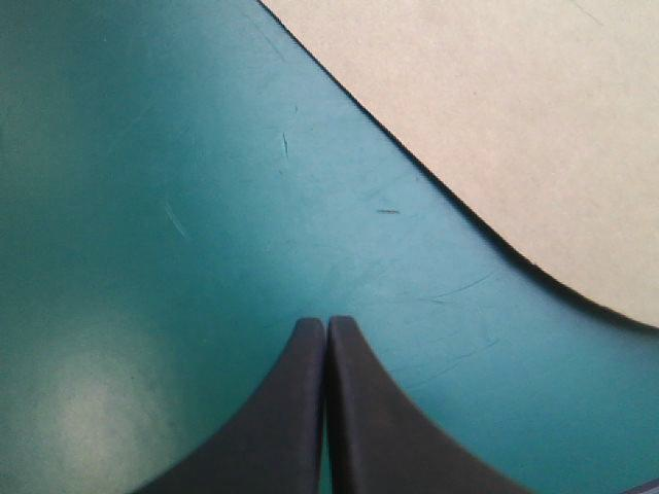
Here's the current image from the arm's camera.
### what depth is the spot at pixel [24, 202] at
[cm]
20.5cm

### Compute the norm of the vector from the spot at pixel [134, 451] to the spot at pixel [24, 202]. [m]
0.106m

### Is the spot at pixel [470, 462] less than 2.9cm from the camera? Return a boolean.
false

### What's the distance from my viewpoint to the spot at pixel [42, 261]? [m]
0.200m

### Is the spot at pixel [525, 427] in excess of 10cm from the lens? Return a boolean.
true

